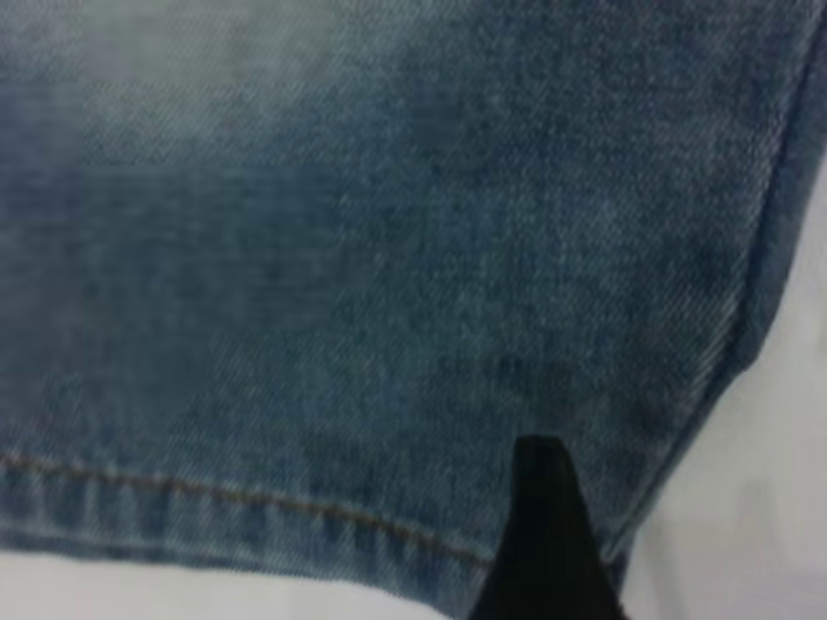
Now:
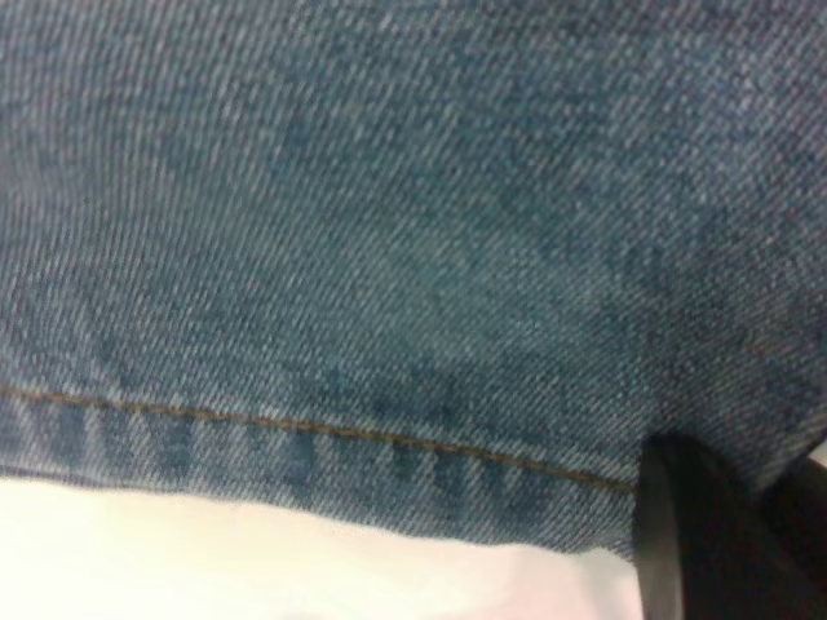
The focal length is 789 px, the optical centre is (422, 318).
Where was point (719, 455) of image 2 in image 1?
moved
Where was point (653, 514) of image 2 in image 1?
on the gripper
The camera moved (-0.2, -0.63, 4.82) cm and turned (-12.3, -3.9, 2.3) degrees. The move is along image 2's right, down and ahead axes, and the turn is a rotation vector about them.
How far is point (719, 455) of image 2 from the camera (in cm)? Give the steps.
Match in image 1: it moved, so can't triangulate
Depth by eye ≈ 11.5 cm
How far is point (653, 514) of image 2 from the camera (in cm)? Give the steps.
Match in image 1: it moves with the camera, so can't triangulate
Depth by eye ≈ 11.3 cm
